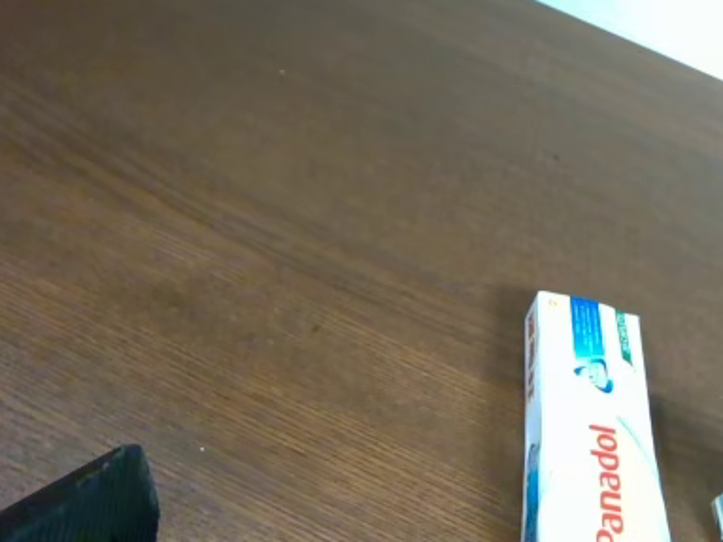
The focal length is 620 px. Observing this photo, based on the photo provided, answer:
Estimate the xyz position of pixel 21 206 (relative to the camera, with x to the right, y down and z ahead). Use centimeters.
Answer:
(-14.7, -2.8, 29.5)

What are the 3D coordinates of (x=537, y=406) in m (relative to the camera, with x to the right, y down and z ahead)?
(0.071, 0.055, 0.242)

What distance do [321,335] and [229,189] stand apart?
9.8 centimetres

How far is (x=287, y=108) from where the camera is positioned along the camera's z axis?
0.37 meters

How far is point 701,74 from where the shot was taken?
20.36 inches

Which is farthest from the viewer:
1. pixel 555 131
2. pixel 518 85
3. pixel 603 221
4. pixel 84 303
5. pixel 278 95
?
pixel 518 85

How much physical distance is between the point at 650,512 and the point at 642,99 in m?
0.36

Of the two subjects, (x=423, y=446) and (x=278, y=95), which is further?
(x=278, y=95)

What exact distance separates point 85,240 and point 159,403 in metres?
0.09

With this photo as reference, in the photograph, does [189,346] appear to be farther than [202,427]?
Yes

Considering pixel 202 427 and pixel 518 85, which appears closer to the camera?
pixel 202 427

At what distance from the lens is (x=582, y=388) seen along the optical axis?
239mm

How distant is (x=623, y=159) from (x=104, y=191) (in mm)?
318

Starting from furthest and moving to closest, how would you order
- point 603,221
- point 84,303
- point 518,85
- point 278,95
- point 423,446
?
1. point 518,85
2. point 278,95
3. point 603,221
4. point 84,303
5. point 423,446

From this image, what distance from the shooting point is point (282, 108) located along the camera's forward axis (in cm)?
37.3

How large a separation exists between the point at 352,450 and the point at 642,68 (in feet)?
1.42

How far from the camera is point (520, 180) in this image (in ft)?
1.21

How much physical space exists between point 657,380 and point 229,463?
198mm

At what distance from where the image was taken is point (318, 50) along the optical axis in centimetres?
42.3

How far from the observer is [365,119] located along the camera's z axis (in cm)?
38.0

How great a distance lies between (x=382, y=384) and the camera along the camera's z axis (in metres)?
0.26

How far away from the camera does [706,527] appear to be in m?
0.24

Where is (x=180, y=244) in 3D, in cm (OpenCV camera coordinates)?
(-8.0, -1.2, 29.4)
